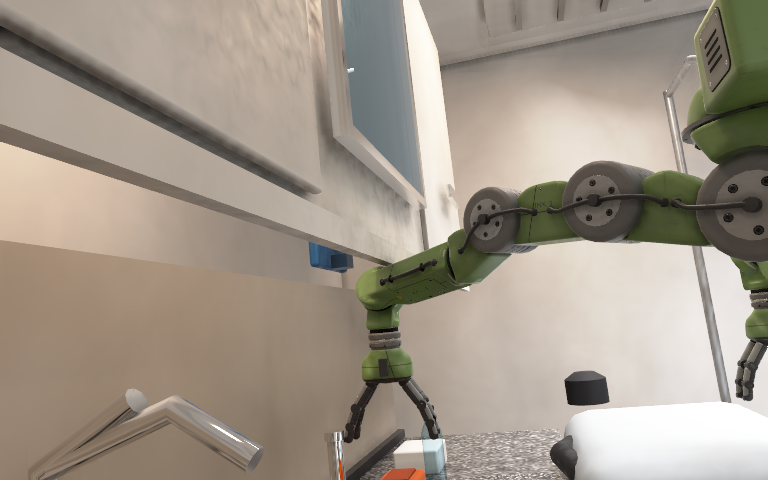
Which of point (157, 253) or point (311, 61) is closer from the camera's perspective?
point (311, 61)

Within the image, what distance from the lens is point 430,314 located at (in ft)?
9.671

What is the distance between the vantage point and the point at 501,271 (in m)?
2.883

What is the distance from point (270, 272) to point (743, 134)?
74.63 inches

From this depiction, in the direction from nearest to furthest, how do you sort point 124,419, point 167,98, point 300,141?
point 167,98 → point 124,419 → point 300,141

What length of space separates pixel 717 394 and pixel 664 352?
27.6 cm

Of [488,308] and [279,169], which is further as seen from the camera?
[488,308]

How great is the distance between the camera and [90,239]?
1353mm

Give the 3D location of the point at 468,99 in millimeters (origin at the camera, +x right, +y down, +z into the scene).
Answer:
(448, -745, 3040)

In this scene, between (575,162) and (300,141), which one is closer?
(300,141)

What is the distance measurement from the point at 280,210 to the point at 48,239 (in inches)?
35.12

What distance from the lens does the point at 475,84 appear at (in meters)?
3.040

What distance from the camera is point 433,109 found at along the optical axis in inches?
75.35

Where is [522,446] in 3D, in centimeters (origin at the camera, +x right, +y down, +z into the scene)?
(44.8, 66.7, 185.4)

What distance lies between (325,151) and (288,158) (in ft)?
0.640

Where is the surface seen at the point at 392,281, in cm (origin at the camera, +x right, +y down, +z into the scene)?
(1.5, 7.1, 98.1)

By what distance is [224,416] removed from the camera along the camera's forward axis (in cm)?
106.4

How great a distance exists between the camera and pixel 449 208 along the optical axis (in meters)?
1.962

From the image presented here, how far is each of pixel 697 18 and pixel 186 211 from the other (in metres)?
2.571

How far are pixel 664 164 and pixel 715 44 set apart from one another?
2477 millimetres

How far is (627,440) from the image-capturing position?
117.9cm

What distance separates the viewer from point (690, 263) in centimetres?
266.6

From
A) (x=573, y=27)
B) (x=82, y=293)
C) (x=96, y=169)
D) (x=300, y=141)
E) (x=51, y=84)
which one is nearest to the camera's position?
(x=51, y=84)
